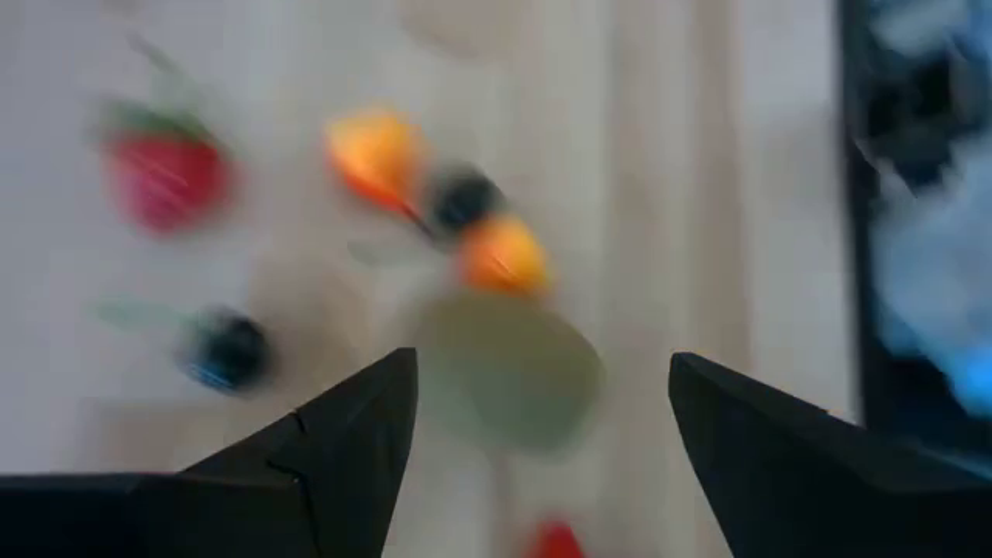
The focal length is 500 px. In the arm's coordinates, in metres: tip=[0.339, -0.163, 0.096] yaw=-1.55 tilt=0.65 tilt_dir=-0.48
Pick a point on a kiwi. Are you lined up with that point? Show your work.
Kiwi: at (509, 372)
Where the gripper would land if lowered straight down: (494, 375)
Gap right in the picture ~ 0.004 m
Gap up in the picture ~ 0.001 m
Picture right, in the arm's axes = (cos(yaw), sin(yaw)) = (cos(-1.55), sin(-1.55)) = (0.021, -1.000)
Picture up, in the arm's axes = (-sin(yaw), cos(yaw)) = (1.000, 0.021)
Move = gap right * picture right + gap up * picture up = 0.004 * (0.021, -1.000) + 0.001 * (1.000, 0.021) = (0.001, -0.004) m
New position = tip + move = (0.339, -0.163) + (0.001, -0.004) = (0.340, -0.167) m
Distance to move = sqrt(0.001**2 + (-0.004)**2) = 0.004 m
Lined up (within 0.02 m)? 0.004 < 0.02, so yes
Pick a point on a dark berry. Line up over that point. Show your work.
Dark berry: at (462, 197)
Where the gripper would land if lowered straight down: (494, 375)
Gap right in the picture ~ -0.004 m
Gap up in the picture ~ 0.062 m
Picture right, in the arm's axes = (cos(yaw), sin(yaw)) = (cos(-1.55), sin(-1.55)) = (0.021, -1.000)
Picture up, in the arm's axes = (-sin(yaw), cos(yaw)) = (1.000, 0.021)
Move = gap right * picture right + gap up * picture up = -0.004 * (0.021, -1.000) + 0.062 * (1.000, 0.021) = (0.062, 0.005) m
New position = tip + move = (0.339, -0.163) + (0.062, 0.005) = (0.401, -0.158) m
Distance to move = sqrt(0.062**2 + 0.005**2) = 0.062 m
Lined up to begin with (within 0.02 m)? 0.062 >= 0.02, so no
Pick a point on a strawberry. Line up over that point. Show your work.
Strawberry: at (163, 175)
Where the gripper would land if lowered straight down: (494, 375)
Gap right in the picture ~ -0.093 m
Gap up in the picture ~ 0.056 m
Picture right, in the arm's axes = (cos(yaw), sin(yaw)) = (cos(-1.55), sin(-1.55)) = (0.021, -1.000)
Picture up, in the arm's axes = (-sin(yaw), cos(yaw)) = (1.000, 0.021)
Move = gap right * picture right + gap up * picture up = -0.093 * (0.021, -1.000) + 0.056 * (1.000, 0.021) = (0.054, 0.094) m
New position = tip + move = (0.339, -0.163) + (0.054, 0.094) = (0.393, -0.069) m
Distance to move = sqrt(0.054**2 + 0.094**2) = 0.108 m
Lined up to begin with (within 0.02 m)? 0.108 >= 0.02, so no
